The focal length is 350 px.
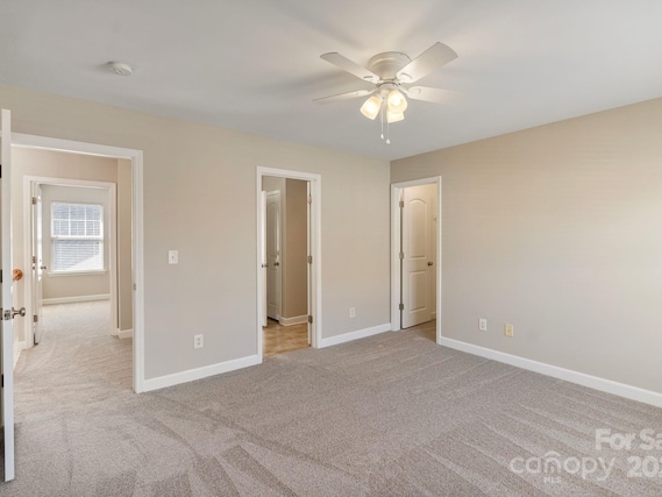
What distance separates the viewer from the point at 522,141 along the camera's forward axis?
3.40 metres

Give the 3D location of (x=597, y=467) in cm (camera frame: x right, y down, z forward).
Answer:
(154, 126, 195)

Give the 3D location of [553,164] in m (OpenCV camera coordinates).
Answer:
(2.09, -0.79, 3.19)

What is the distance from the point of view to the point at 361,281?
4.61m

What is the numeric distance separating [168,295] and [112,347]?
190cm

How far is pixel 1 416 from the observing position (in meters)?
2.56

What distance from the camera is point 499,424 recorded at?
2407 mm

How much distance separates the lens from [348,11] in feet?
5.41

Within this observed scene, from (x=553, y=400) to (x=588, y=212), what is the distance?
1.63 m

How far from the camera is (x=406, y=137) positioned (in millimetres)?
3688

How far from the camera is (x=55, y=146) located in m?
2.67

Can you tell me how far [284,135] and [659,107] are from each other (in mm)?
3192

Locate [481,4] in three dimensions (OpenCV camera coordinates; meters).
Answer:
(0.69, -1.12, 1.57)

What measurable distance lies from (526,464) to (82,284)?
28.6 ft

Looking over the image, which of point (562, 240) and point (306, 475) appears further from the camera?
point (562, 240)

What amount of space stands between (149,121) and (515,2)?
2816 mm

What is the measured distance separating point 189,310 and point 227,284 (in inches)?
16.6

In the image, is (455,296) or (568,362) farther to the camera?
(455,296)

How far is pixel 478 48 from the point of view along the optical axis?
1.93 metres

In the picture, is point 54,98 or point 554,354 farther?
point 554,354

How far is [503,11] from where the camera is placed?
1.61 meters

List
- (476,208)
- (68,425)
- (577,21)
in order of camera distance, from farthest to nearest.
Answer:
(476,208) → (68,425) → (577,21)

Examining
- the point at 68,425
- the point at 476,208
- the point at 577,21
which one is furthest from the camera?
the point at 476,208
